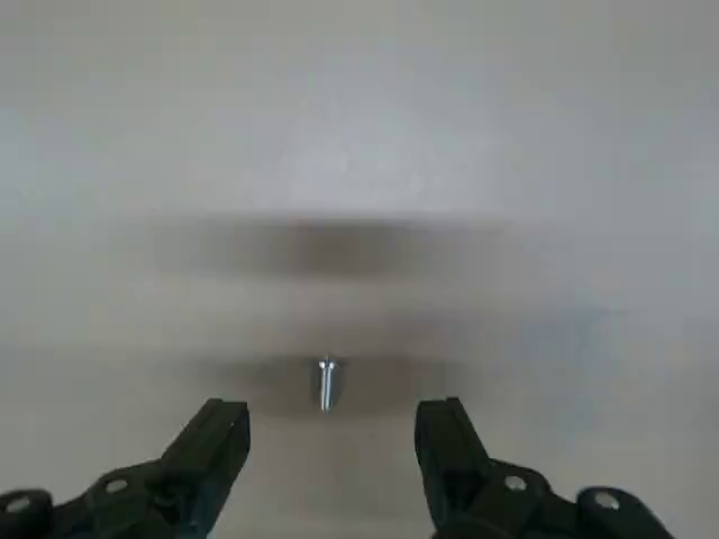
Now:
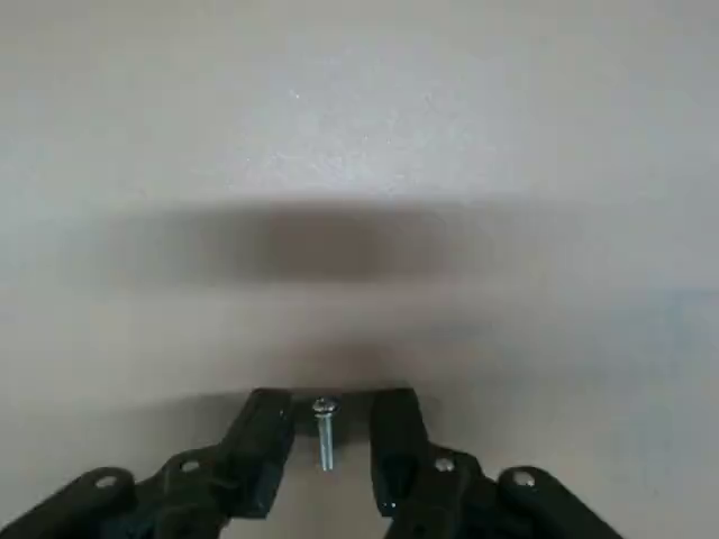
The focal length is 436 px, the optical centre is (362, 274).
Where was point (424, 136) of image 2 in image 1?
[418, 185]
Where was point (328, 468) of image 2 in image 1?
[326, 410]
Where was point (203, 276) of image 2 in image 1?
[256, 262]
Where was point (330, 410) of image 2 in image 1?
[331, 367]
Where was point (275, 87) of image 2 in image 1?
[322, 141]
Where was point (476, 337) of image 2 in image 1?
[439, 326]
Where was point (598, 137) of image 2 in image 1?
[536, 199]
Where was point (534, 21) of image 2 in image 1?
[500, 118]
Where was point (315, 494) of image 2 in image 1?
[313, 425]
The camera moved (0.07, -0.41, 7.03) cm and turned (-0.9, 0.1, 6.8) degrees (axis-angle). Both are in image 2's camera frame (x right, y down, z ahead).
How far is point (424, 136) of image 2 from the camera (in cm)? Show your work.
Match in image 1: (418, 185)
Lens distortion: small
With the camera's turn undone = (418, 185) rotated by (0.9, -0.1, -6.8) degrees = (406, 172)
Disparity in y = 172 - 136 = 36 px
Pixels from centre = 172 - 274 = -102 px
Depth = (focal length * move down - pixels from centre * move ahead) / disparity = (436 * (-0.41) - (-102) * 7.03) / 36 = (-178.76 - (-717.06)) / 36 = 538.3 / 36 = 15.0 cm
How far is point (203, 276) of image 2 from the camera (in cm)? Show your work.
Match in image 1: (256, 262)
Lens distortion: small
With the camera's turn undone = (256, 262) rotated by (0.9, -0.1, -6.8) degrees = (254, 268)
Disparity in x = 254 - 203 = 51 px
Pixels from centre = 254 - 362 = -108 px
Depth = (focal length * move right - pixels from centre * move ahead) / disparity = (436 * 0.07 - (-108) * 7.03) / 51 = (30.52 - (-759.24)) / 51 = 789.76 / 51 = 15.5 cm
